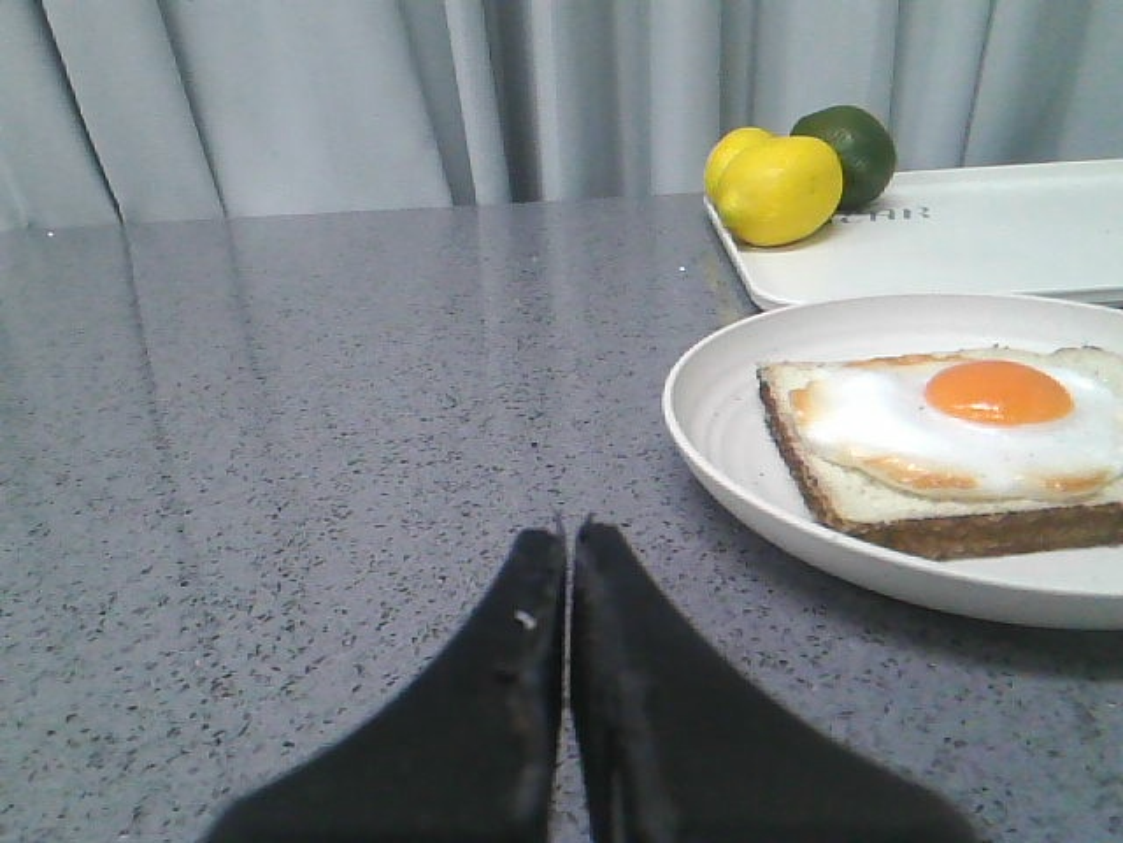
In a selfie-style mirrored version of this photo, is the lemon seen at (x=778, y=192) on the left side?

yes

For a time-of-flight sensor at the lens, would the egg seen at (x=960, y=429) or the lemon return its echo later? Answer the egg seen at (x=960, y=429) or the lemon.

the lemon

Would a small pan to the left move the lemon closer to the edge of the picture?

yes

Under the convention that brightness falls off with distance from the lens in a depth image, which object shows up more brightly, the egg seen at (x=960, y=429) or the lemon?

the egg

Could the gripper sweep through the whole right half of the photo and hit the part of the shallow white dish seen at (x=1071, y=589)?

yes

